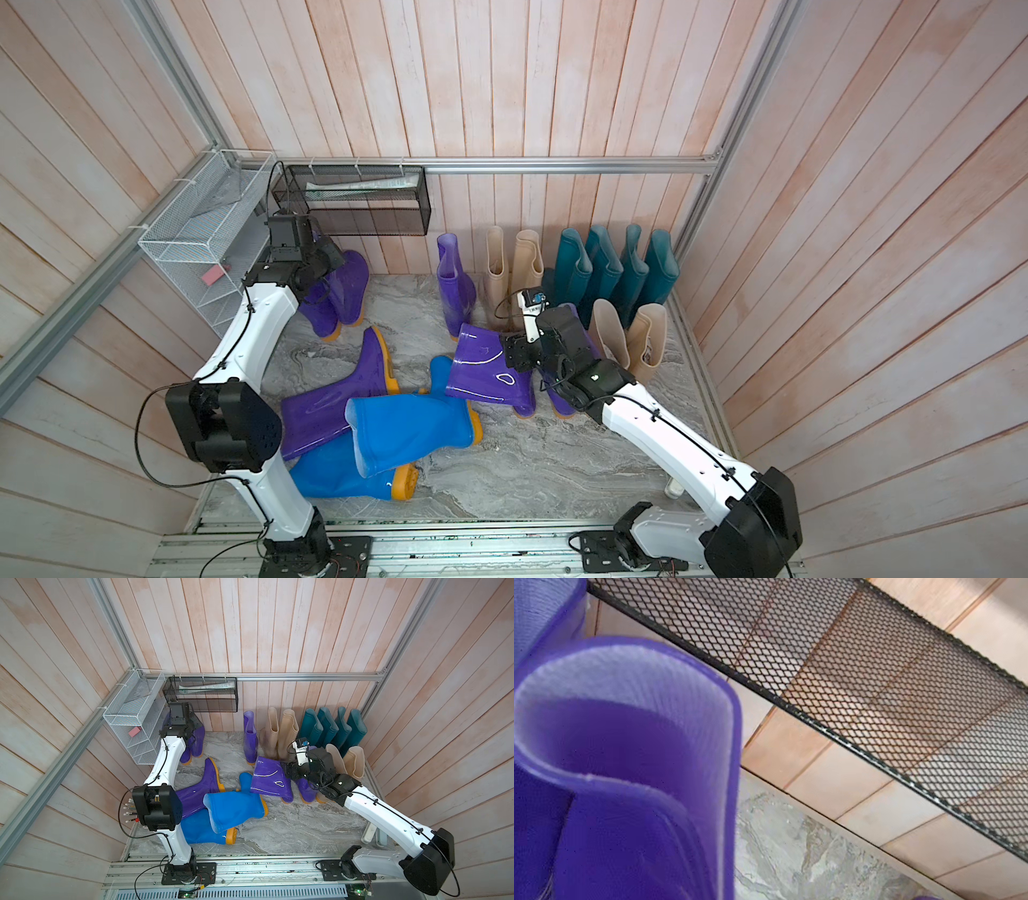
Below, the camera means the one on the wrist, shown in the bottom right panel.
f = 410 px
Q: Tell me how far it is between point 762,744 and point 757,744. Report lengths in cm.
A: 0.6 centimeters.
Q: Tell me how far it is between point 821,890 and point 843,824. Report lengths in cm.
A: 8.7 centimeters.
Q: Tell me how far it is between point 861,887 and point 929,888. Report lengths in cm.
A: 9.7 centimeters.
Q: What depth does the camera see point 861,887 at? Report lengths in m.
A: 0.447 meters.
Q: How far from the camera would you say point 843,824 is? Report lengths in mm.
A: 489 millimeters.
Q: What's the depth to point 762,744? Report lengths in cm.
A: 42.9 centimeters.
